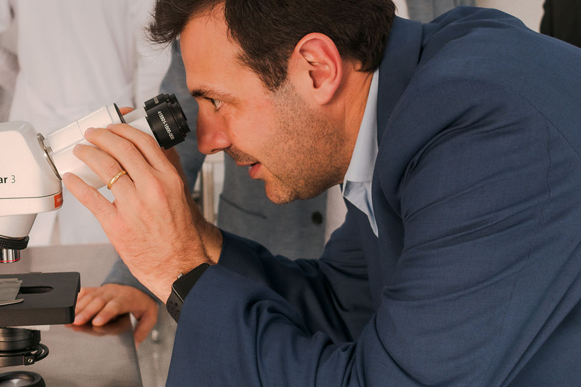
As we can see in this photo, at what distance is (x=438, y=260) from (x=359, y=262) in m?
0.53

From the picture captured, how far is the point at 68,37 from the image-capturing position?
10.3 feet

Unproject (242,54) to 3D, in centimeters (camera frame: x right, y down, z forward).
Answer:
(-6, -17, 102)

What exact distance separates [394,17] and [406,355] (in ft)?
1.64

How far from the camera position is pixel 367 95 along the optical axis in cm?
113

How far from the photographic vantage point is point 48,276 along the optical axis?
106 cm

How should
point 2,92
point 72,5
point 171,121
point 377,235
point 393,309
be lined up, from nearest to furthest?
point 393,309 < point 171,121 < point 377,235 < point 72,5 < point 2,92

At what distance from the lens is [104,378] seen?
1156 millimetres

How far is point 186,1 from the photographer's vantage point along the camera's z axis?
1.05 m

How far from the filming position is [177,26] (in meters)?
1.09

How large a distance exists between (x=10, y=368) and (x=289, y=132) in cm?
58

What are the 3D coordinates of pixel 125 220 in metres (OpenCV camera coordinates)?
(-0.19, 0.03, 0.96)

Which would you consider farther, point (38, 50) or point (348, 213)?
point (38, 50)

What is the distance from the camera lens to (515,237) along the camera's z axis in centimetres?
80

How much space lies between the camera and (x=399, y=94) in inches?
39.7

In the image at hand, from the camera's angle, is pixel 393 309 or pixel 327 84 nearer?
pixel 393 309

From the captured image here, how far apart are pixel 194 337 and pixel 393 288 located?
22 centimetres

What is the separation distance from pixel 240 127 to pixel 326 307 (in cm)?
38

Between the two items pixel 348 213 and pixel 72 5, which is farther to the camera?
pixel 72 5

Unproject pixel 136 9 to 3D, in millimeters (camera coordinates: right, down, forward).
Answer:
(-597, -712, 3171)

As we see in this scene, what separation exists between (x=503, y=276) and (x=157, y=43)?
634mm

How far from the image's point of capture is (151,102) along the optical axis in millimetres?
995

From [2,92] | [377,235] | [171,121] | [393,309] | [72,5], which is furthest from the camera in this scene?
[2,92]
